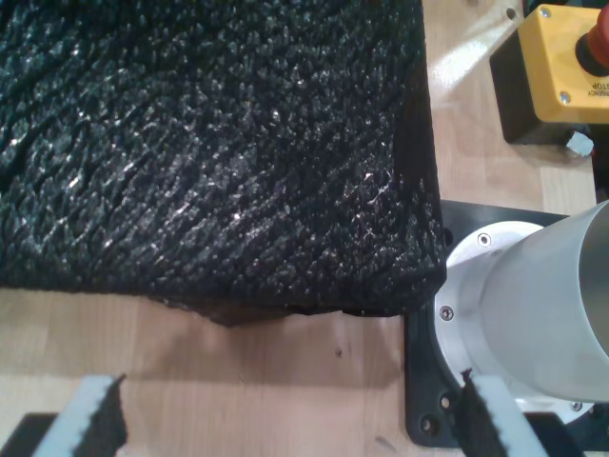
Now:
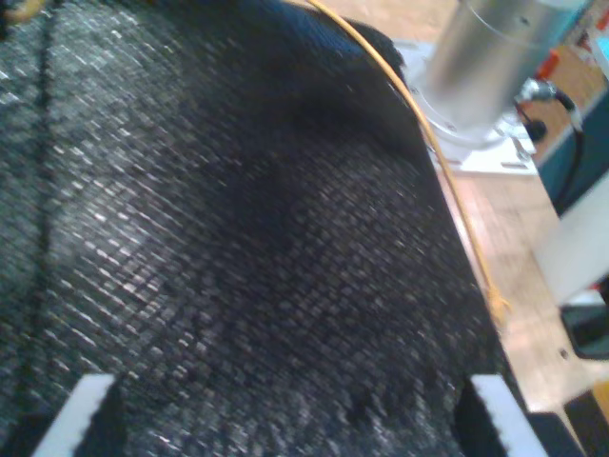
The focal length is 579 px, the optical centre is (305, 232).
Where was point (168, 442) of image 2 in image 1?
out of view
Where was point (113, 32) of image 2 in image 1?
out of view
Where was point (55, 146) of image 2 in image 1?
out of view
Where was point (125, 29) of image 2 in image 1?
out of view
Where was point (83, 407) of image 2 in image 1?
on the gripper
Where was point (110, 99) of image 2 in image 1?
out of view
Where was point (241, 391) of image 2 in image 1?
out of view
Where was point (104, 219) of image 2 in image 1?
out of view
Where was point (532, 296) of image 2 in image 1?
out of view
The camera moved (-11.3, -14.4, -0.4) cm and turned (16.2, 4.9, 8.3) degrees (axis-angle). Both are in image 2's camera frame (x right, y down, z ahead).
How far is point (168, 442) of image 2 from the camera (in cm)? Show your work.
Match in image 1: out of view, so can't triangulate
Estimated depth ≈ 28.3 cm
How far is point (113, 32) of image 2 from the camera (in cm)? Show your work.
Match in image 1: out of view, so can't triangulate
Estimated depth ≈ 43.8 cm
